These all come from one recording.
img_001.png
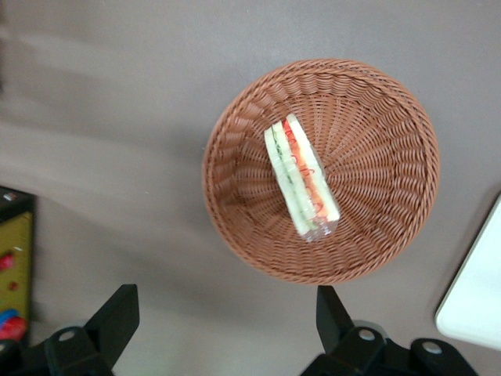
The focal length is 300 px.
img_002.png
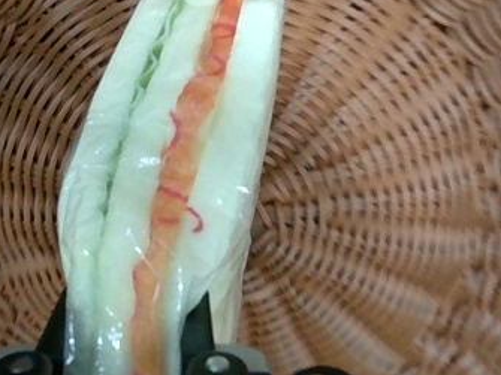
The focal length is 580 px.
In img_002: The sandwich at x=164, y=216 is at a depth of 6 inches.
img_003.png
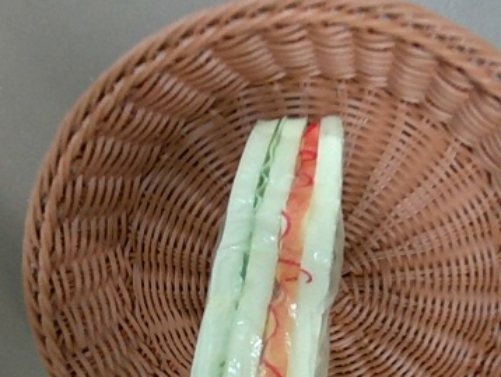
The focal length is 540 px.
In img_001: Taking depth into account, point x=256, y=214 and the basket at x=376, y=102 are 9 inches apart.
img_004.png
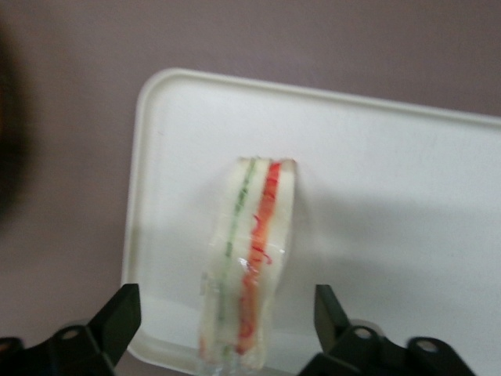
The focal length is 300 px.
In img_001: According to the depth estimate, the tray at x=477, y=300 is 19 inches from the camera.
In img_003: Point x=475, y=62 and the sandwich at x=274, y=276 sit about 5 inches from each other.
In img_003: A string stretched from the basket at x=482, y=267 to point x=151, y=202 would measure 7 inches.
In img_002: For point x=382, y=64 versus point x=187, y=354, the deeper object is point x=382, y=64.
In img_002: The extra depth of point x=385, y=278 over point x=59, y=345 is 5 inches.
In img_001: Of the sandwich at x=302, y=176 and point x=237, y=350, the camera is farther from point x=237, y=350.
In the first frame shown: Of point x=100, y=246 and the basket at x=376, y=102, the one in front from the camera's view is the basket at x=376, y=102.
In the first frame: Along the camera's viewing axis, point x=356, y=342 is 4 inches out.
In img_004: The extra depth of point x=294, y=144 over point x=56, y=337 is 6 inches.
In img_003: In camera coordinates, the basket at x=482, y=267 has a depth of 11 inches.
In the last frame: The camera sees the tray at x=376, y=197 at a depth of 9 inches.
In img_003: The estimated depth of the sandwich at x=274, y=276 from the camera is 9 inches.
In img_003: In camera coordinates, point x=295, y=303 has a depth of 8 inches.
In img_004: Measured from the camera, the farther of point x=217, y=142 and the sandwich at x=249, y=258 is point x=217, y=142.
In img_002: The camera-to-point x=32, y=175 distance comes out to 9 inches.
